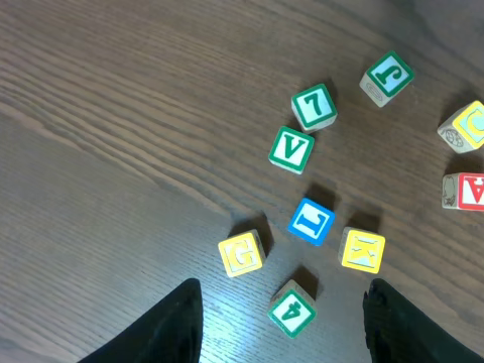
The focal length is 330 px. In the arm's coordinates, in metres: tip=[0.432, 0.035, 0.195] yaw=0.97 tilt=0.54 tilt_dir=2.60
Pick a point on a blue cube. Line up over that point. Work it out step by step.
Blue cube: at (313, 220)
Spot straight below the gripper: (286, 237)
Error right in the image ≈ 0.022 m
Error up in the image ≈ 0.016 m
Image right, in the arm's axes = (cos(yaw), sin(yaw)) = (cos(0.97), sin(0.97)) = (0.565, 0.825)
Image up, in the arm's axes = (-sin(yaw), cos(yaw)) = (-0.825, 0.565)
Move = error right · image right + error up · image up = 0.022 · (0.565, 0.825) + 0.016 · (-0.825, 0.565) = (-0.001, 0.027) m
Target = tip + move = (0.432, 0.035) + (-0.001, 0.027) = (0.431, 0.062) m
Length of the move = √((-0.001)² + 0.027²) = 0.027 m
Lined up before moving (within 0.02 m)? 0.027 ≥ 0.02, so no
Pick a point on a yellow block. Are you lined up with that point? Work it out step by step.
Yellow block: at (241, 248)
Spot straight below the gripper: (286, 237)
Error right in the image ≈ -0.036 m
Error up in the image ≈ -0.008 m
Image right, in the arm's axes = (cos(yaw), sin(yaw)) = (cos(0.97), sin(0.97)) = (0.565, 0.825)
Image up, in the arm's axes = (-sin(yaw), cos(yaw)) = (-0.825, 0.565)
Move = error right · image right + error up · image up = -0.036 · (0.565, 0.825) + (-0.008) · (-0.825, 0.565) = (-0.014, -0.034) m
Target = tip + move = (0.432, 0.035) + (-0.014, -0.034) = (0.418, 0.001) m
Length of the move = √((-0.014)² + (-0.034)²) = 0.037 m
Lined up (within 0.02 m)? 0.037 ≥ 0.02, so no
